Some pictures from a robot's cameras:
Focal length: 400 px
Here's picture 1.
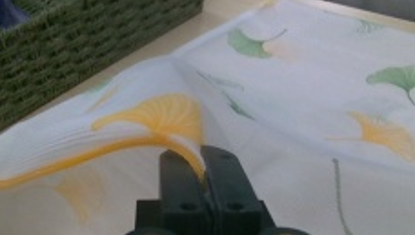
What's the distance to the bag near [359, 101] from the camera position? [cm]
31.8
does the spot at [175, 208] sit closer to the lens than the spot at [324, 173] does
yes
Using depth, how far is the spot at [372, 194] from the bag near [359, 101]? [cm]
9.2
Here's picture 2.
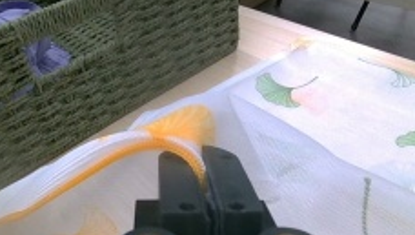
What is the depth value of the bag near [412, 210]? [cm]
27.4
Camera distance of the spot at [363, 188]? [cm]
29.0
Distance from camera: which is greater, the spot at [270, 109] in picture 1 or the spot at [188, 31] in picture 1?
spot at [188, 31] in picture 1
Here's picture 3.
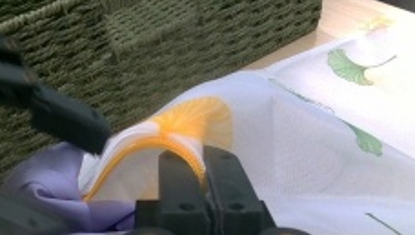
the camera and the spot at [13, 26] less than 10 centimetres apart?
no
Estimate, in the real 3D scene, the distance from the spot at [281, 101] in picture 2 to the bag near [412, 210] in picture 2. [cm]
14.3
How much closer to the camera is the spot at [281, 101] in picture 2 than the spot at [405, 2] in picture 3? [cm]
143.2
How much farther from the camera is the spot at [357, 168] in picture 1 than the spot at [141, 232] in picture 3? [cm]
19.4
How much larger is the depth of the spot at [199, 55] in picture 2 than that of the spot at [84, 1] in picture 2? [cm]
11.4
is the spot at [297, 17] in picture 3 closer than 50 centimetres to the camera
yes
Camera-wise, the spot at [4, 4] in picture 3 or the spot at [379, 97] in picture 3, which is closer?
spot at [379, 97] in picture 3
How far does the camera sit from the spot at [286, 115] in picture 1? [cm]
30.9
